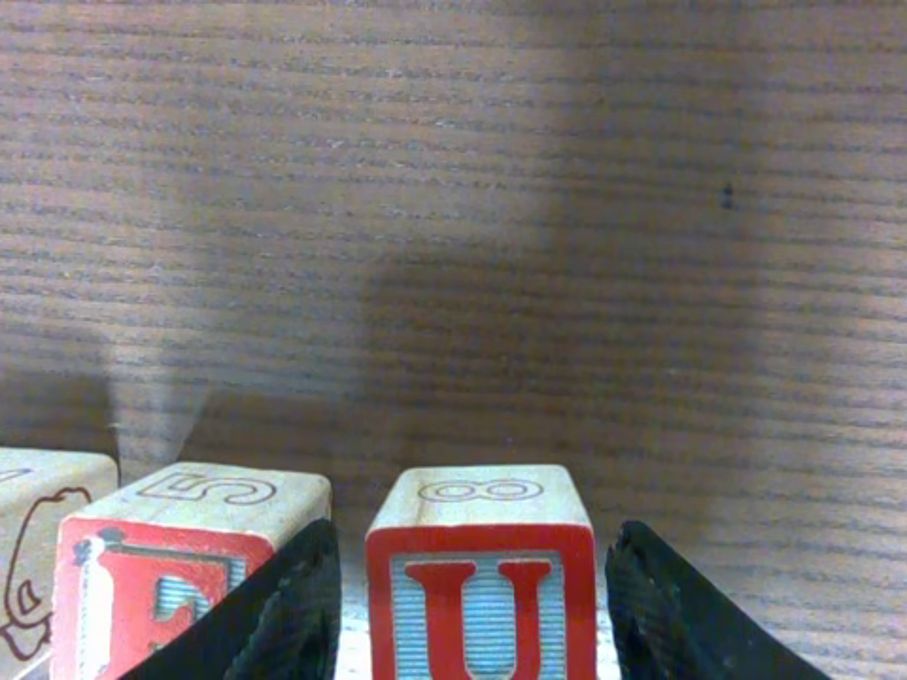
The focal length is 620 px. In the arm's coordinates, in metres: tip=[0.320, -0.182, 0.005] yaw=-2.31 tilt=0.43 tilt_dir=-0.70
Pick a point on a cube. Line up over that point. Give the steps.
Cube: pixel (479, 544)
Spot straight below the gripper: (463, 557)
Error right in the picture ≈ 0.002 m
Error up in the picture ≈ 0.008 m
Picture right, in the arm's axes = (cos(yaw), sin(yaw)) = (cos(-2.31), sin(-2.31)) = (-0.674, -0.739)
Picture up, in the arm's axes = (-sin(yaw), cos(yaw)) = (0.739, -0.674)
Move = error right × picture right + error up × picture up = 0.002 × (-0.674, -0.739) + 0.008 × (0.739, -0.674) = (0.005, -0.007) m
Target = tip + move = (0.320, -0.182) + (0.005, -0.007) = (0.325, -0.189) m
Distance to move = √(0.005² + (-0.007)²) = 0.009 m
Lined up before moving (within 0.02 m)? 0.009 < 0.02, so yes
